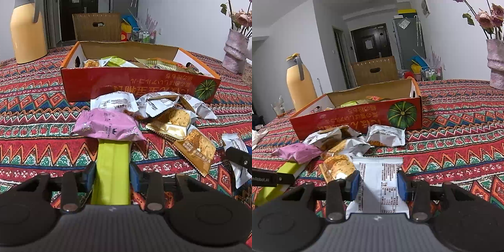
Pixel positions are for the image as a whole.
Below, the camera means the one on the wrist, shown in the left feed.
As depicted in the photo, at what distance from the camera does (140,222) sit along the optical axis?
0.05 m

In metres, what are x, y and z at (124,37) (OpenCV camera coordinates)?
(0.002, -1.169, 1.667)

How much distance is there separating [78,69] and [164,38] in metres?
1.77

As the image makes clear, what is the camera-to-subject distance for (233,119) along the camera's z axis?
0.901ft

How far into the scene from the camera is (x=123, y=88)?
0.25 meters

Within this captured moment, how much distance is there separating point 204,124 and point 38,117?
299mm

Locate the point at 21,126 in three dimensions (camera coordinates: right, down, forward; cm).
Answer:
(-17.5, 0.0, 19.9)

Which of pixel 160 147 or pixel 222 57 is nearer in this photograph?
pixel 160 147

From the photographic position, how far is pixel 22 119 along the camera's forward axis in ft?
0.68

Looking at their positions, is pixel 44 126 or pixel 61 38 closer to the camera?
pixel 44 126

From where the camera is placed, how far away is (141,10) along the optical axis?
2.05 m

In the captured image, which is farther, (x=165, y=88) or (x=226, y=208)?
(x=165, y=88)

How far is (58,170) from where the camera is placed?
0.16 meters

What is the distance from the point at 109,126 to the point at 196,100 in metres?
0.18

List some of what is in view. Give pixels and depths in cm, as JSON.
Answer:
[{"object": "pink packet", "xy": [108, 127], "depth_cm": 15.8}, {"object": "green packet", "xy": [112, 167], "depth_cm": 14.8}, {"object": "tablecloth", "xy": [18, 124], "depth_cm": 20.1}]

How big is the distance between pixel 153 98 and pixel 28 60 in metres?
0.51

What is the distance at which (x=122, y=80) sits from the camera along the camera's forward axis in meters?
0.24

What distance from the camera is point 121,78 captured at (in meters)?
0.23
